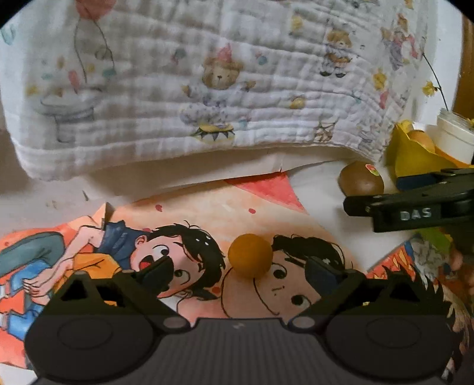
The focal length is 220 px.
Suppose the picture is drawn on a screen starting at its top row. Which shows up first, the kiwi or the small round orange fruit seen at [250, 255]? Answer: The kiwi.
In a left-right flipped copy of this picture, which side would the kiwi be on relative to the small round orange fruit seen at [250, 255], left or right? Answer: Left.
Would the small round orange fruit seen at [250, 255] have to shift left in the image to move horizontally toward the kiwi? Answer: No.
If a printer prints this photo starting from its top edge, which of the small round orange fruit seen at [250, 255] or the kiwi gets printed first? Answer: The kiwi.
